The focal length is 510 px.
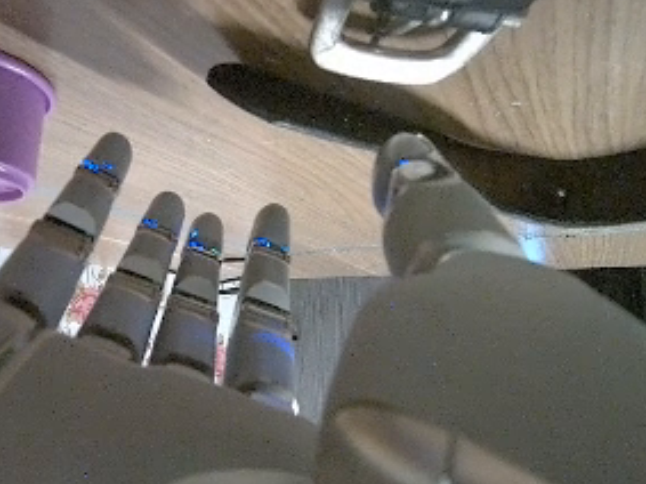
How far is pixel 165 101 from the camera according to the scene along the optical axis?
0.212 meters

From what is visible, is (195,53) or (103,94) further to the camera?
(103,94)

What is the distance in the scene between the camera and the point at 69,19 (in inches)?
6.03

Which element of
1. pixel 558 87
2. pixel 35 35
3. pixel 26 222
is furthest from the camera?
pixel 26 222

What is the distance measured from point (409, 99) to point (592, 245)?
15.41 inches

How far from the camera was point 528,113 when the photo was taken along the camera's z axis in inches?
9.69

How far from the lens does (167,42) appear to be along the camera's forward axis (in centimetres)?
17.1

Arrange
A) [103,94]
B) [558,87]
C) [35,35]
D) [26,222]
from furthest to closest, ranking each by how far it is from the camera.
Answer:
[26,222]
[558,87]
[103,94]
[35,35]

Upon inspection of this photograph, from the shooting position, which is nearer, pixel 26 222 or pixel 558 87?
pixel 558 87

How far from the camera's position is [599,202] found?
298 millimetres

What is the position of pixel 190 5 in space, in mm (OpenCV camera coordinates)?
(-42, -68, 154)

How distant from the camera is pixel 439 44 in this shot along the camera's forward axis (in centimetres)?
17.8

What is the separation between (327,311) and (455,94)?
1933 mm

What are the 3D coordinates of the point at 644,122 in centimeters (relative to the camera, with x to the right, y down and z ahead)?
(13.4, -4.8, 26.0)

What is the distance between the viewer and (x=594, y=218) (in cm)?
29.8

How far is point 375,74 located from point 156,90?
89 millimetres

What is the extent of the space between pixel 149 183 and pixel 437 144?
0.180 metres

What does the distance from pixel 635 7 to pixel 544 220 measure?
0.133 m

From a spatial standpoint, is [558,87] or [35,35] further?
[558,87]

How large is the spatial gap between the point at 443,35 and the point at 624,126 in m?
0.130

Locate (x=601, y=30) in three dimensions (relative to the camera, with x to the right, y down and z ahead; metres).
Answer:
(0.084, -0.061, 0.187)

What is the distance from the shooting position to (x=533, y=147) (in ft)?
0.941

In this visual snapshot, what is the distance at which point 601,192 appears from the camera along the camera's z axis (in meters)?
0.299
